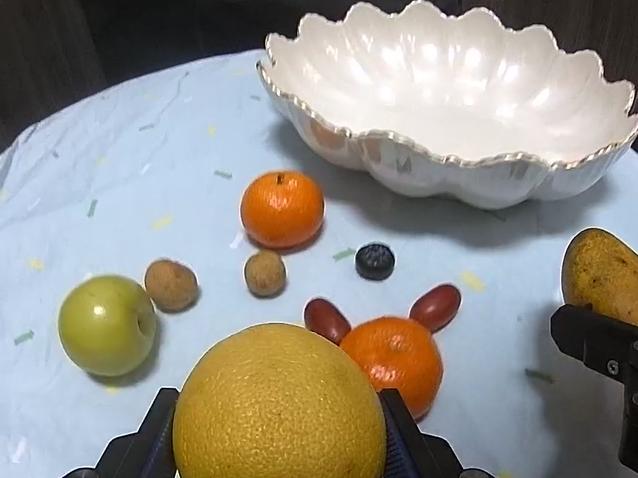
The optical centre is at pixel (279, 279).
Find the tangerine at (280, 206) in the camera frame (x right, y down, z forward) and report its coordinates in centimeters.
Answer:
(0.2, -4.2, 22.6)
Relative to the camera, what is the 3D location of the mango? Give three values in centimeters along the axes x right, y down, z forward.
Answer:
(11.8, -0.4, 12.3)
